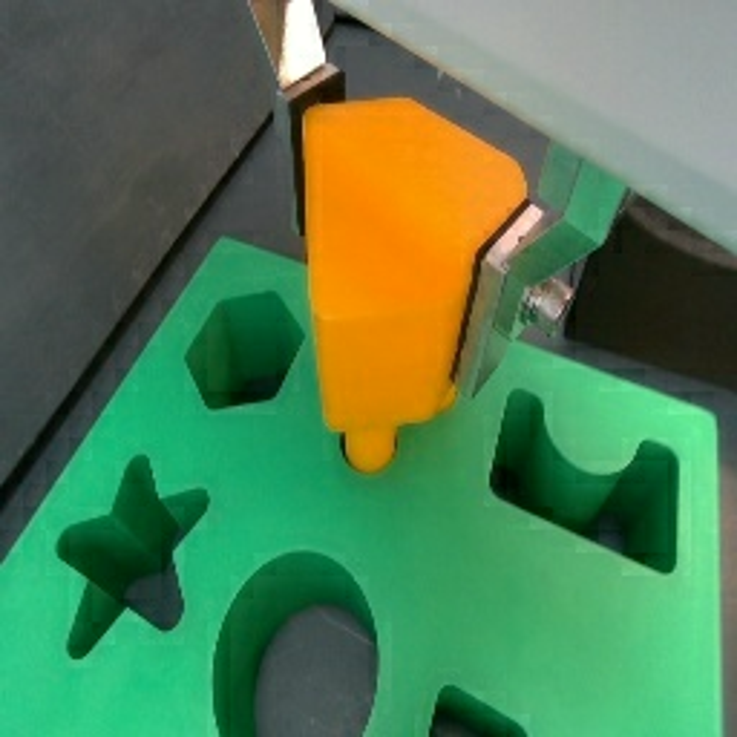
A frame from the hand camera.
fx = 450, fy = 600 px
I'd like the distance from the camera to pixel (x=505, y=464).
Answer: 21.0cm
What's the camera's distance to pixel (x=41, y=447)?
Answer: 23.9cm
What distance separates pixel (x=220, y=392) from the camera?
Answer: 23.1cm
Can you estimate how far pixel (x=251, y=326) is from pixel (x=41, y=447)?
Answer: 12.7cm
Am I right that pixel (x=133, y=188) is closer to the camera than pixel (x=246, y=191), or not? (Y/N)
Answer: Y
